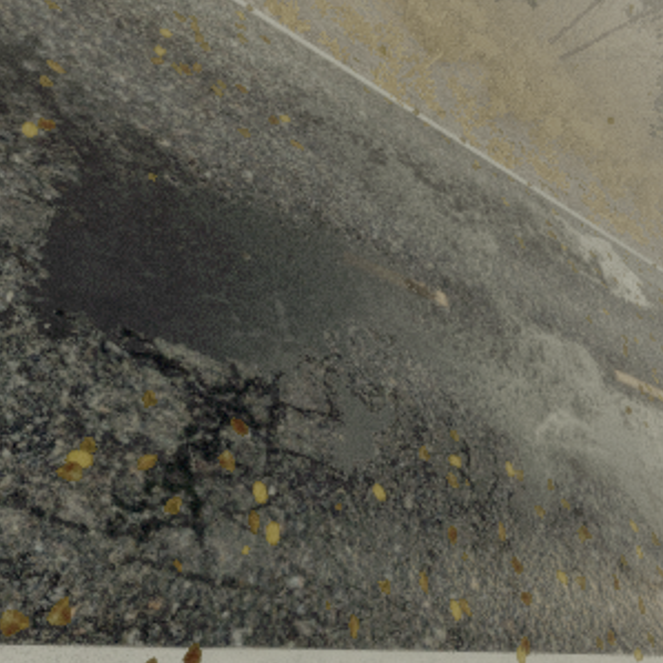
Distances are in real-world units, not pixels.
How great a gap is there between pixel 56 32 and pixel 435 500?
527cm

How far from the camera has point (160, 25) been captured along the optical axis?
23.6ft

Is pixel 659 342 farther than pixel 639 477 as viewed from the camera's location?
Yes

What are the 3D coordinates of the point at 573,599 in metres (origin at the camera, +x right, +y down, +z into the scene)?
(2.40, 2.59, 7.05)

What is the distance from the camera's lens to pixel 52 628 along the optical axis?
4.20 m

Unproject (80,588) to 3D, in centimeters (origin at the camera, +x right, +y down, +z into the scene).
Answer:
(-139, 142, 436)

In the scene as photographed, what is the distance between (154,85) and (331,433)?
11.9 ft

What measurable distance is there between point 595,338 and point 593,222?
3713 mm

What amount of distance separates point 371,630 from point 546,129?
10.9 metres

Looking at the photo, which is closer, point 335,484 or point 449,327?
point 335,484

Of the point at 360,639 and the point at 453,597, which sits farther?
the point at 453,597

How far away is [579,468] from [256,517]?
448 centimetres

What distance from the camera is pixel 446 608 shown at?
6.00m

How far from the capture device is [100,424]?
15.8 ft

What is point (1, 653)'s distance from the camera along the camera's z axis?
4012 millimetres

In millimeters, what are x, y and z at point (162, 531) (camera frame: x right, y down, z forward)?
(-1035, 1232, 4787)

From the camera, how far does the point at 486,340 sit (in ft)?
26.7

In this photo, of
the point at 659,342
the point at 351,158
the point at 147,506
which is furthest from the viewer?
the point at 659,342

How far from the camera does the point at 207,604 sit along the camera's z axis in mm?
4776

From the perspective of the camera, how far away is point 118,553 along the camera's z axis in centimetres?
457

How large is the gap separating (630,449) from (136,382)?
6719mm

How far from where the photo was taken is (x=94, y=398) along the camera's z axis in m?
4.87

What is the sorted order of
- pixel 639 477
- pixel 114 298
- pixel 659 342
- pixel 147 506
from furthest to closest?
pixel 659 342 > pixel 639 477 > pixel 114 298 > pixel 147 506
